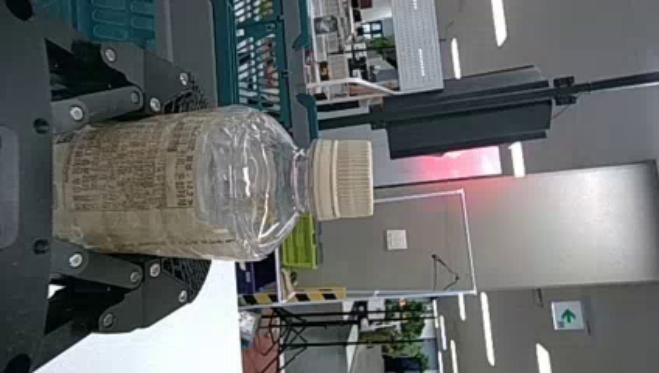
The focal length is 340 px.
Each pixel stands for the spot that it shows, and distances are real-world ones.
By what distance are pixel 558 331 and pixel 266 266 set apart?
9.070ft

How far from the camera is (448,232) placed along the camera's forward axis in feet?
7.063

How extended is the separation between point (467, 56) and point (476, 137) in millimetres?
4508

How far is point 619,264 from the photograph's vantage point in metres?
1.958

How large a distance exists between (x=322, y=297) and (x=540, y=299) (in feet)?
8.032

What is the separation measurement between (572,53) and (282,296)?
2917 millimetres

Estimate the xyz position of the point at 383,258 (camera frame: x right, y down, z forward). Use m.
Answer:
(0.317, 0.482, 2.205)

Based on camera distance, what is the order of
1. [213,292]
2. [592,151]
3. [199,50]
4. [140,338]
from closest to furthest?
1. [140,338]
2. [199,50]
3. [213,292]
4. [592,151]

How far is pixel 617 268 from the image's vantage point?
1.958 m

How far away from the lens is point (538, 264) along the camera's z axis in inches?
80.42

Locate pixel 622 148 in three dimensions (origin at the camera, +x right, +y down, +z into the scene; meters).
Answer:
(1.905, -0.242, 2.213)

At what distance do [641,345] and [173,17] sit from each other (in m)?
3.063

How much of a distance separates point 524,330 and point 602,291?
4.380ft

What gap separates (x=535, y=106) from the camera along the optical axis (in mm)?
1448

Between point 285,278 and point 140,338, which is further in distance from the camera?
point 285,278

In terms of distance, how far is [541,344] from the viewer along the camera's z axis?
128.93 inches

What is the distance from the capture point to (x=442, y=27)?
665.4 centimetres

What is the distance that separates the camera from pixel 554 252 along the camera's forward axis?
80.02 inches

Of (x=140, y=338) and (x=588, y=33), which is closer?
(x=140, y=338)

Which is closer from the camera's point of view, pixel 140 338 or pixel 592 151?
pixel 140 338

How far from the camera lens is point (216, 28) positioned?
22.78 inches

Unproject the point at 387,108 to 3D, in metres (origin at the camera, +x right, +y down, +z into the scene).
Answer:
(0.244, -0.353, 1.548)

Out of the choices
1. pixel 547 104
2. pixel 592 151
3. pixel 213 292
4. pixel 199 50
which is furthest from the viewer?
pixel 592 151
